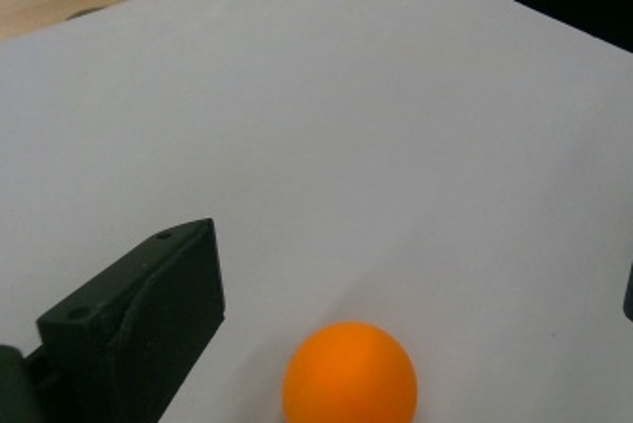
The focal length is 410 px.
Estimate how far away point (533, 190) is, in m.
0.218
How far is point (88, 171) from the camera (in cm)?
18.0
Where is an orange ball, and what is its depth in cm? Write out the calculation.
Position in the image: (349, 393)
Edges: (283, 388), (415, 388)
Apparent span = 415 - 283 = 132 px
Actual span ≈ 3.7 cm
Depth = focal length · actual span / apparent span = 410 · 3.7 / 132 = 11.5 cm
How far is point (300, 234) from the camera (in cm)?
17.8
